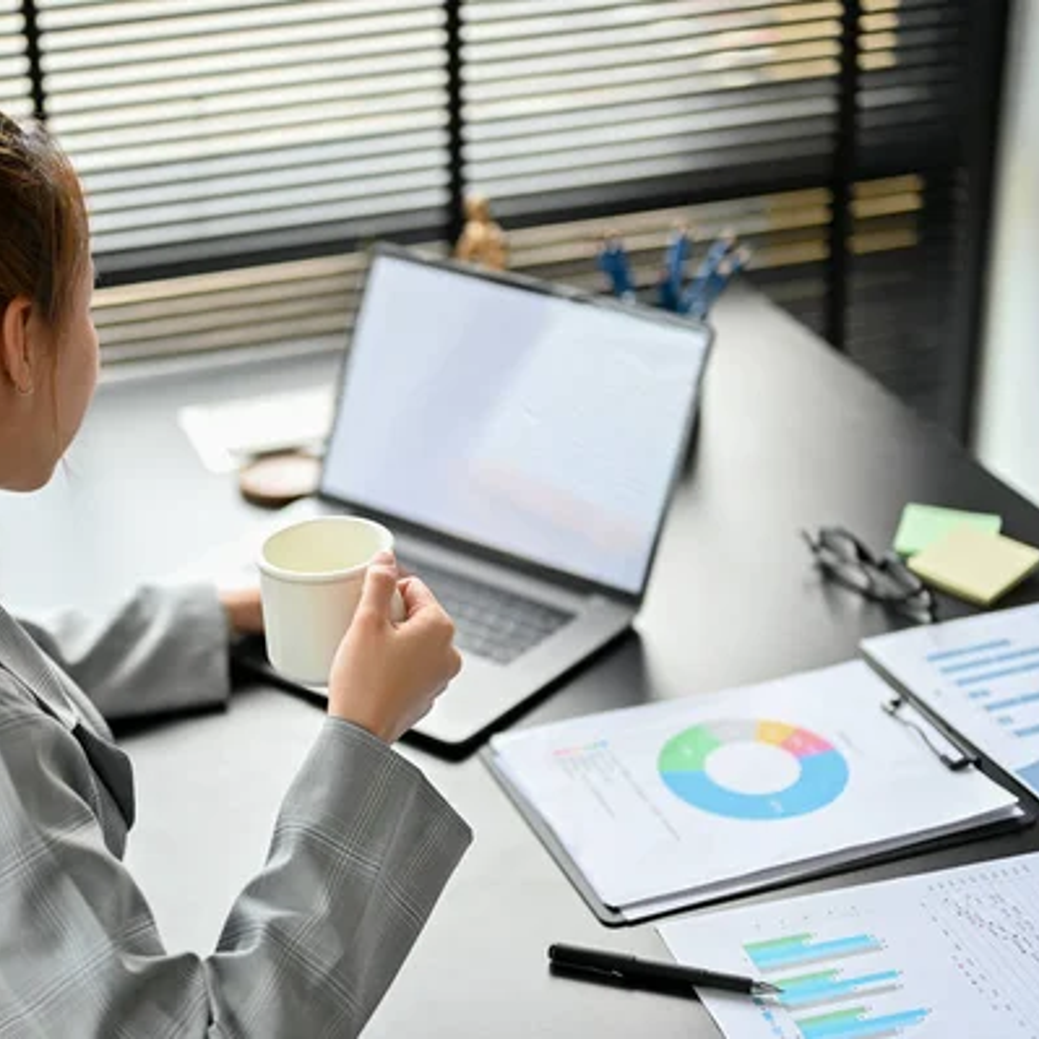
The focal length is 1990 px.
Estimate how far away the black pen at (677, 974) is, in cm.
133.0
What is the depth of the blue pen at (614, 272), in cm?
213.9
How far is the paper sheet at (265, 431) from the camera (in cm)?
218.1
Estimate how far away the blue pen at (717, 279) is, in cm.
214.3
